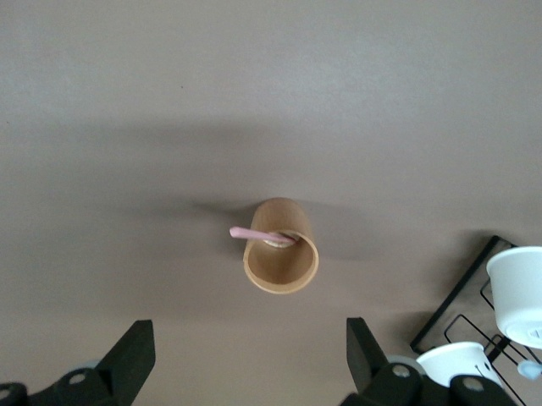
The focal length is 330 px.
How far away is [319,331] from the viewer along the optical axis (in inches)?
20.89

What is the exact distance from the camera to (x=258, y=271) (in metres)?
0.389

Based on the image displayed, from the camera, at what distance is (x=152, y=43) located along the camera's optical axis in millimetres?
408

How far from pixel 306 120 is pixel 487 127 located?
240 millimetres

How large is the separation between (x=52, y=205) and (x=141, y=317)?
0.718 ft

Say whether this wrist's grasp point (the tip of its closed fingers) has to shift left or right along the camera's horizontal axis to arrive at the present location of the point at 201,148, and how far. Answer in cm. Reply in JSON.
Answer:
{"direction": "left", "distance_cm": 8.7}

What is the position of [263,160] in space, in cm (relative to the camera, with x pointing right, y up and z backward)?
(-1.3, 6.0, -45.0)

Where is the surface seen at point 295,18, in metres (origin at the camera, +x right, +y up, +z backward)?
(0.028, 0.228, -0.398)

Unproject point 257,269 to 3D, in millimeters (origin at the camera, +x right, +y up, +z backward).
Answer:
(-19, -77, -388)

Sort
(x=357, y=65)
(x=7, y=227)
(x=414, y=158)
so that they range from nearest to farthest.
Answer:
(x=357, y=65), (x=414, y=158), (x=7, y=227)

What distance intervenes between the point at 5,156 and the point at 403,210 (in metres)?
0.565

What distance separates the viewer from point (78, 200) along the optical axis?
470 millimetres

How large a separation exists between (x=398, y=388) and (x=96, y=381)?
9.3 cm

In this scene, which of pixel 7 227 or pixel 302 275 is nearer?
pixel 302 275

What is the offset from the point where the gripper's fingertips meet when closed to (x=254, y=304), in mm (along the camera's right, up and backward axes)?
(-18, -99, -353)

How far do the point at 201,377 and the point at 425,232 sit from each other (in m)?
0.441

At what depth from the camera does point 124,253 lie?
0.494m

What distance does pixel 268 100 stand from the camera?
42.6 centimetres

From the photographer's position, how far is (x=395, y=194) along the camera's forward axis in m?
0.461

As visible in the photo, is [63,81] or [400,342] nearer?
[63,81]

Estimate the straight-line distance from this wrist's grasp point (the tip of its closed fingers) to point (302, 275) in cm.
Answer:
21.5

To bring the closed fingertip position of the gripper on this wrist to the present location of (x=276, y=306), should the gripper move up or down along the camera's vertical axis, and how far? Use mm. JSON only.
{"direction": "down", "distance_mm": 102}

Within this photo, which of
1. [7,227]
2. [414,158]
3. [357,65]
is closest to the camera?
[357,65]

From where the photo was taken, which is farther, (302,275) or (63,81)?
(63,81)

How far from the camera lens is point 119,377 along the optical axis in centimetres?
11.6

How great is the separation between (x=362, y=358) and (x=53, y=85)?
49.0 centimetres

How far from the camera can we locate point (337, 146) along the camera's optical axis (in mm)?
443
